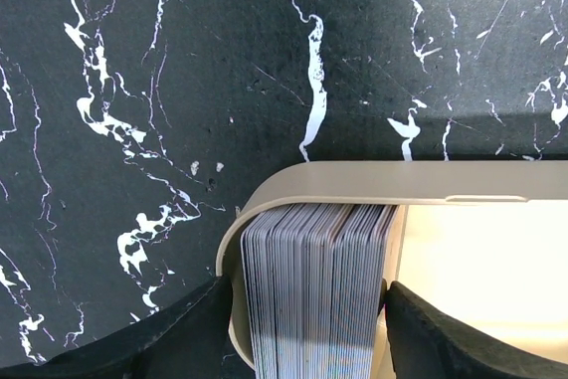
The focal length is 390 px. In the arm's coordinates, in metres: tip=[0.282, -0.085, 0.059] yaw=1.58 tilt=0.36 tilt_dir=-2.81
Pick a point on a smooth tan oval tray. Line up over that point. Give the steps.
Smooth tan oval tray: pixel (520, 249)
Where the gripper would land: (306, 287)
Gap right in the picture ≈ 0.091 m
Gap up in the picture ≈ 0.000 m
Picture right, in the arm's axes = (cos(yaw), sin(yaw)) = (cos(1.58), sin(1.58)) = (-0.009, 1.000)
Picture up, in the arm's axes = (-sin(yaw), cos(yaw)) = (-1.000, -0.009)
Move = gap right * picture right + gap up * picture up = 0.091 * (-0.009, 1.000) + 0.000 * (-1.000, -0.009) = (-0.001, 0.091) m
Goal = tip + move = (0.282, -0.085) + (-0.001, 0.091) = (0.281, 0.006) m
Distance to move = sqrt((-0.001)^2 + 0.091^2) = 0.091 m
Lined up to begin with (within 0.02 m)? 0.091 >= 0.02, so no
